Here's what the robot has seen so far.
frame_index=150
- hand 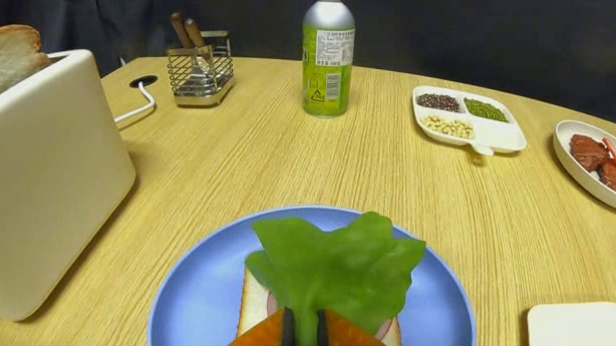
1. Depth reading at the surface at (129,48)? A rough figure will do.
The surface at (129,48) sits about 34 inches away.
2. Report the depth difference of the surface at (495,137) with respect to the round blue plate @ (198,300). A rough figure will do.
7 inches behind.
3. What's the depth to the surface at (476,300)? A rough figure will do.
It's about 8 inches away.
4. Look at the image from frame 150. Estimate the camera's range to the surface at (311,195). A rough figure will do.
It's roughly 12 inches from the lens.
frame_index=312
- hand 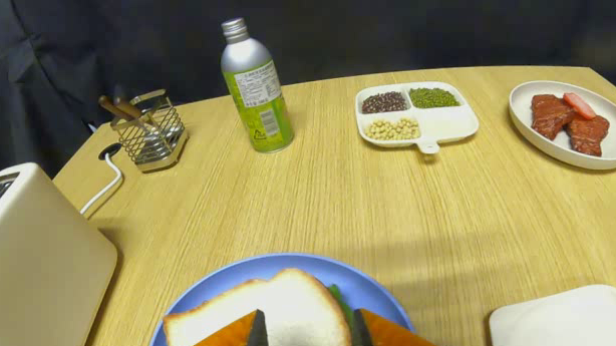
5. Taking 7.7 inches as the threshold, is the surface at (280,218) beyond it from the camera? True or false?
True.
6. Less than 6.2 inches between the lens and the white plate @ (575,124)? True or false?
False.
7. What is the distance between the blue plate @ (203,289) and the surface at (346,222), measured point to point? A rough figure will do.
They're about 6 inches apart.
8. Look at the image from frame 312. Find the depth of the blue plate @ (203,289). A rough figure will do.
Somewhere near 10 inches.
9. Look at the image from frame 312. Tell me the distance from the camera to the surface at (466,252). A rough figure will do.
It's 11 inches away.
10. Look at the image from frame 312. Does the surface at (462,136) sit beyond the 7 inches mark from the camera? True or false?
True.
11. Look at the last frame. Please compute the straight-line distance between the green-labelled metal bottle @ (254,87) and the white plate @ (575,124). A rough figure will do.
17 inches
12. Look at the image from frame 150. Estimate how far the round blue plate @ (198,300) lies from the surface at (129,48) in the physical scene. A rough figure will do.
My estimate is 39 inches.
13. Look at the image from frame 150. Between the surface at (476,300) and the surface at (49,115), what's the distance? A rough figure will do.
roughly 14 inches
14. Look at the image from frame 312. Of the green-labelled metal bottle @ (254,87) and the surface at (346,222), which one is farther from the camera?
The green-labelled metal bottle @ (254,87), I'd say.
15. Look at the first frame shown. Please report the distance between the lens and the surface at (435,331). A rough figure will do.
Maybe 7 inches.
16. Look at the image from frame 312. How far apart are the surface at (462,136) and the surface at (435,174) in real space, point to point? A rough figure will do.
Roughly 3 inches in a straight line.
